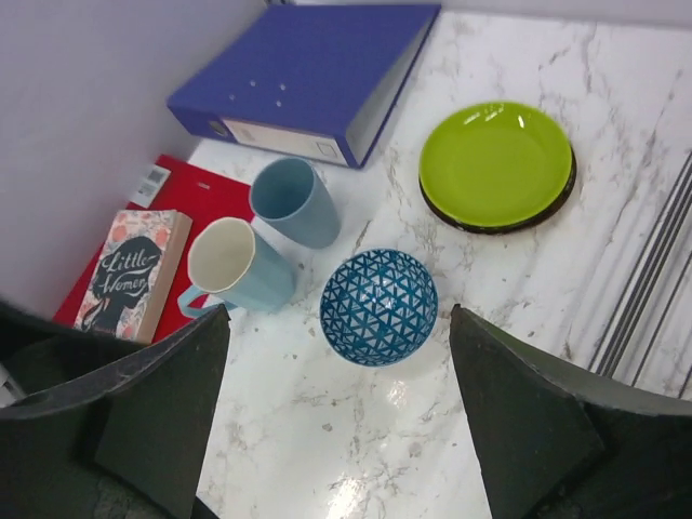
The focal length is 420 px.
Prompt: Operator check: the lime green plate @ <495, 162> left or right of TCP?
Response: right

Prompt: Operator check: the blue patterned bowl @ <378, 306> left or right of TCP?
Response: right

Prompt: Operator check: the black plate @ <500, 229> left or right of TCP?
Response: right

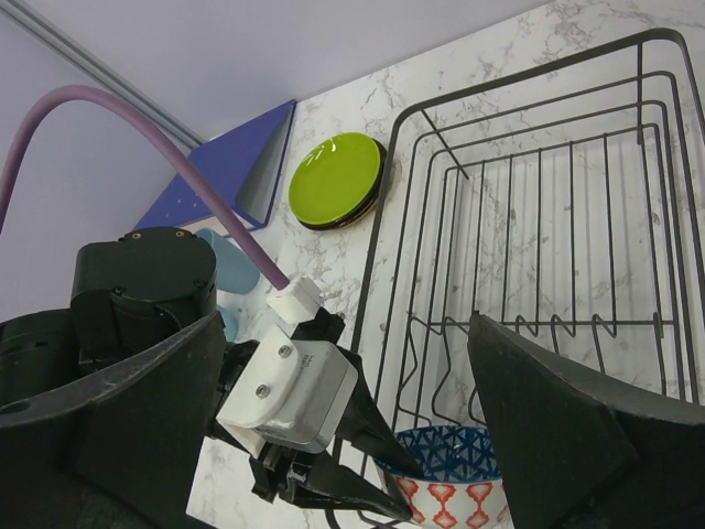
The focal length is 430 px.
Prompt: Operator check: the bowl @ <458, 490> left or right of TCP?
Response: right

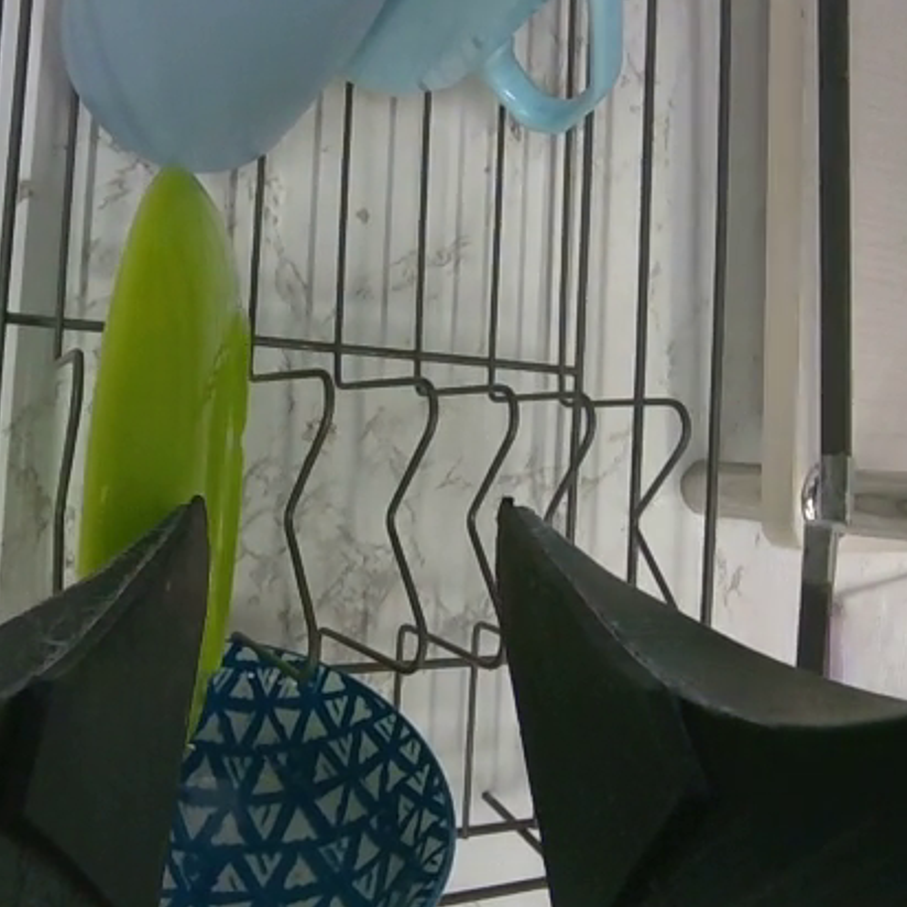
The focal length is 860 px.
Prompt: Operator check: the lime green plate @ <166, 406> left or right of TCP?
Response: left

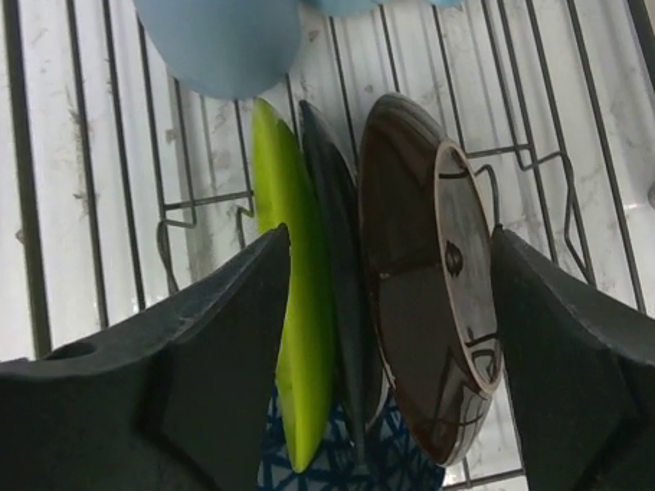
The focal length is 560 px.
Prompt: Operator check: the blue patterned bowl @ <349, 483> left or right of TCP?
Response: left

